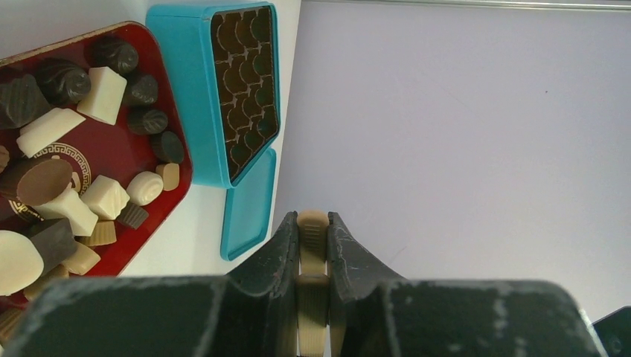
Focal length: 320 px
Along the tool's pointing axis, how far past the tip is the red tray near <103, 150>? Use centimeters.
Approximately 9.1 centimetres
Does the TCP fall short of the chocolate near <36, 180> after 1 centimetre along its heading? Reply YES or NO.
YES
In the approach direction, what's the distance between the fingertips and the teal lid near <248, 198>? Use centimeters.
Approximately 24.7 centimetres
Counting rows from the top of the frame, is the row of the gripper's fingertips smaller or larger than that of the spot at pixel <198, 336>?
Smaller
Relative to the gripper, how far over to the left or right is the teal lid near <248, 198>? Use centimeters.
11.6 centimetres to the left
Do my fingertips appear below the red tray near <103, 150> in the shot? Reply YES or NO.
YES
